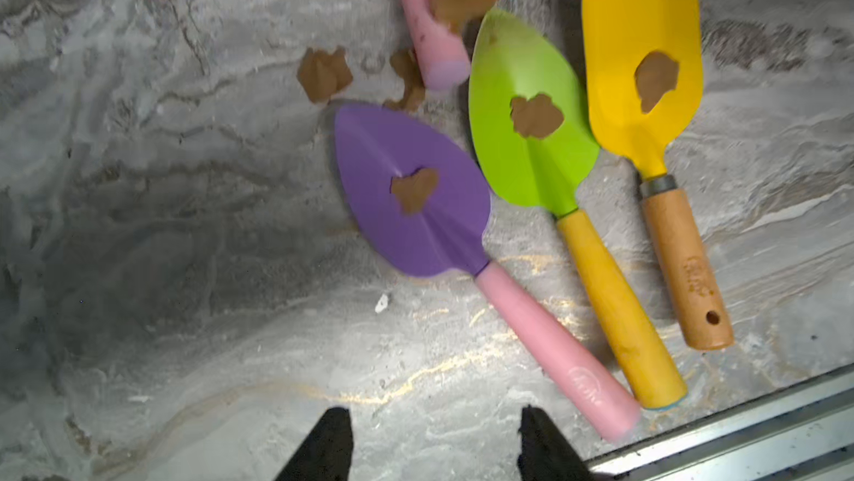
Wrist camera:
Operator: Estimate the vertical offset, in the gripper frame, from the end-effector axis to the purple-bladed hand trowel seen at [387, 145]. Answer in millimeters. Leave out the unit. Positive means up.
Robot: 33
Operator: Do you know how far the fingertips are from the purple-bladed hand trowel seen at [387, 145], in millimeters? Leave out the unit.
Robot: 146
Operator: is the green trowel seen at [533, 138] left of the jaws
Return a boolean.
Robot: False
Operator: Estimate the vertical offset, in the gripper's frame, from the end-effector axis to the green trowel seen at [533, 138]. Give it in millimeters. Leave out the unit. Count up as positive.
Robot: 33
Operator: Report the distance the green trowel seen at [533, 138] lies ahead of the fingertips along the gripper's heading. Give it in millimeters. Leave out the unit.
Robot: 152
